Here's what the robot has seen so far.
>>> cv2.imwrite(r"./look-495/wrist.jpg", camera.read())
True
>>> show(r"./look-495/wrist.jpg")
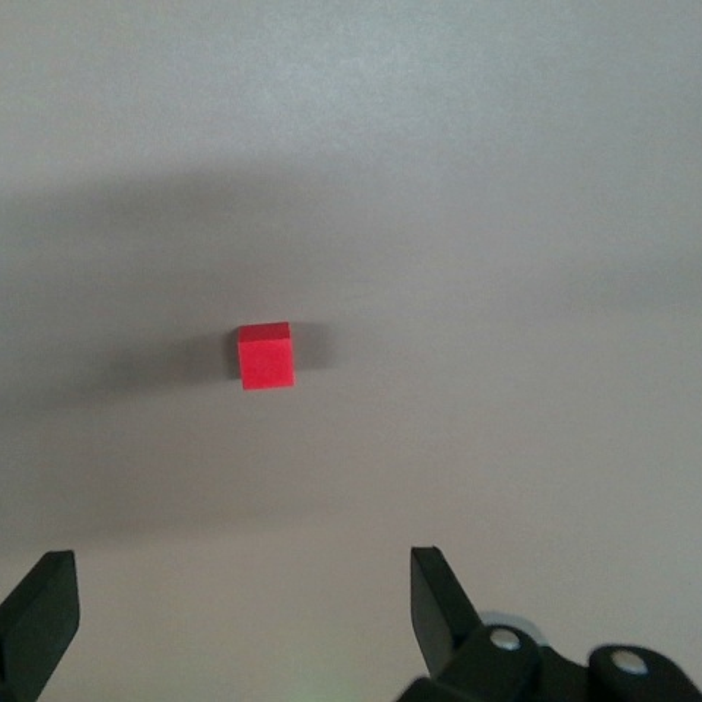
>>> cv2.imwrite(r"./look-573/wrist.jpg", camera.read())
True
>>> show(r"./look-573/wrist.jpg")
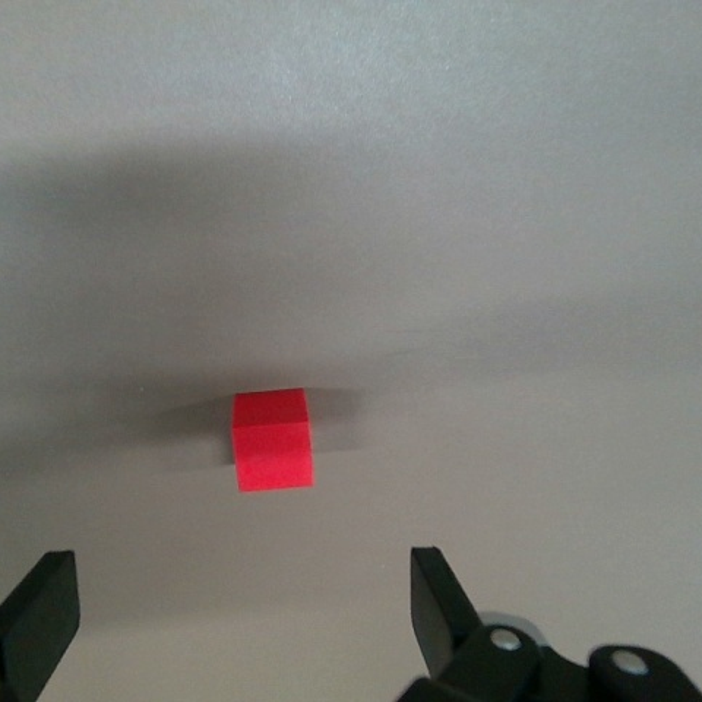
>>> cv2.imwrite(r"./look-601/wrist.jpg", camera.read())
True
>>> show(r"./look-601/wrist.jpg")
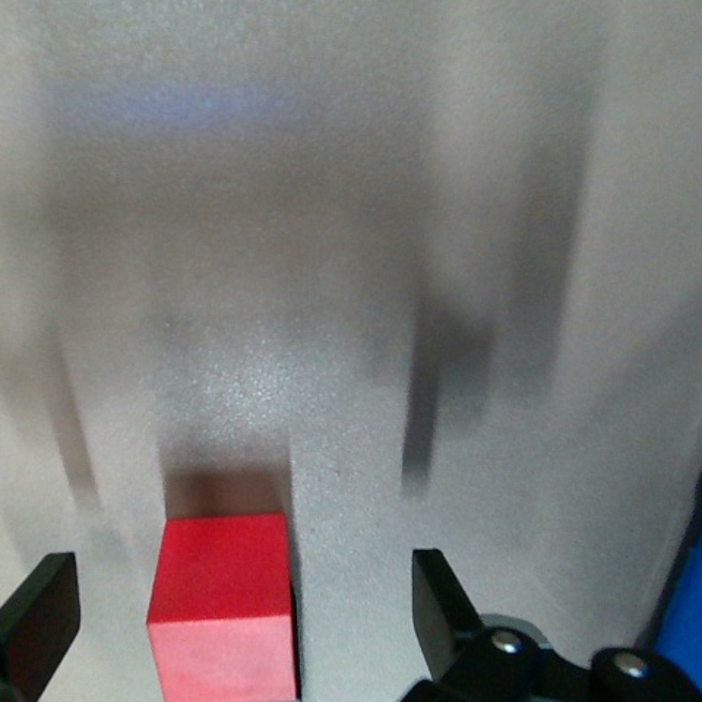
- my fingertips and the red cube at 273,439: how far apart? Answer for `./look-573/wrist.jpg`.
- 92 mm in a straight line.
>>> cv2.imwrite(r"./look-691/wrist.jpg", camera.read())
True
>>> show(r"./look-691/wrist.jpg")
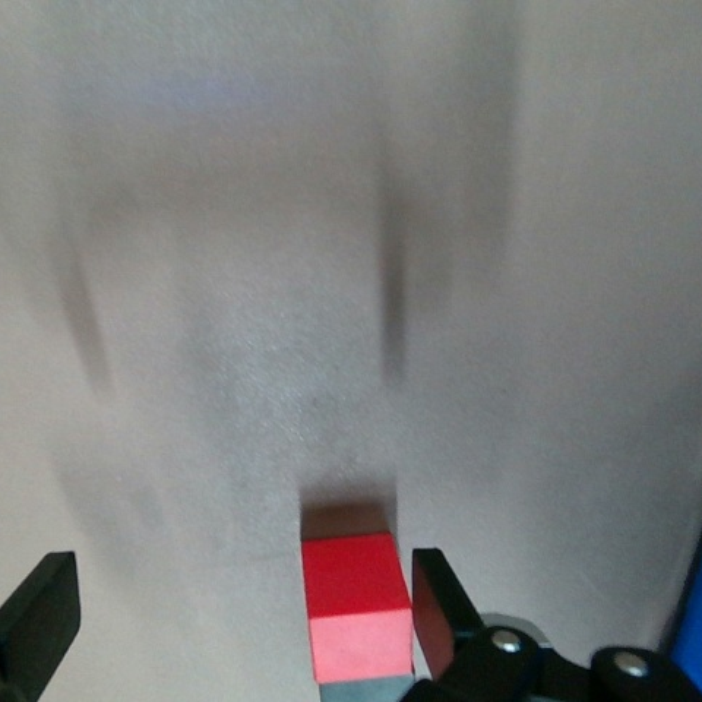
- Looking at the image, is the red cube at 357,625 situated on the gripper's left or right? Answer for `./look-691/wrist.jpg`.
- Right!
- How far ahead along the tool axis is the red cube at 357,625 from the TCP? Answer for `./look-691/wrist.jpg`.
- About 16 mm along the axis.
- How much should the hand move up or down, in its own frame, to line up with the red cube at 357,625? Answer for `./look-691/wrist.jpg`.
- Shift 31 mm down to line up.
